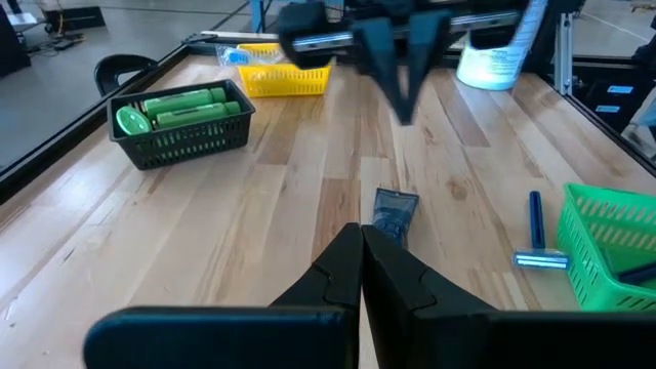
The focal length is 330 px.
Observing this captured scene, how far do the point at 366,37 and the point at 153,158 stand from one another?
0.895ft

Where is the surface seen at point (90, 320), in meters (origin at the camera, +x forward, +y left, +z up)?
(0.241, 0.176, -0.097)

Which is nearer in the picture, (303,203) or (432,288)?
(432,288)

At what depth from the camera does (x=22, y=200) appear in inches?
13.35

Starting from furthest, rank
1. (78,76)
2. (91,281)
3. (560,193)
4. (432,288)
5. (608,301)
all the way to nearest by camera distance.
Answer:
(78,76), (560,193), (91,281), (608,301), (432,288)

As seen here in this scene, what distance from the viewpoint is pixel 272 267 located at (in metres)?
0.284

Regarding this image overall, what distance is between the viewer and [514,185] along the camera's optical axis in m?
0.384

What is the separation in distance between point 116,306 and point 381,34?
0.934 feet

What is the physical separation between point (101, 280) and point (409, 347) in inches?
11.49

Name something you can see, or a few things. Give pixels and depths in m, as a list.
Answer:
- packet [394, 213]: 0.312 m
- blue razor [535, 233]: 0.314 m

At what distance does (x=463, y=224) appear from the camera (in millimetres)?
330

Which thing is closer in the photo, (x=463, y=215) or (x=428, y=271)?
(x=428, y=271)

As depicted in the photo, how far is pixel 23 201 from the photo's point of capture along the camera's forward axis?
1.108ft

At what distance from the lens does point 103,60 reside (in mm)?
540

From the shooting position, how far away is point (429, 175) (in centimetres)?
39.4

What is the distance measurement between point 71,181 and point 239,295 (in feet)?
0.837

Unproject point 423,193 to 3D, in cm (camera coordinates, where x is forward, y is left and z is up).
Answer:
(36.8, -10.4, -0.6)

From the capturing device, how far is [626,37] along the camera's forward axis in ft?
11.040
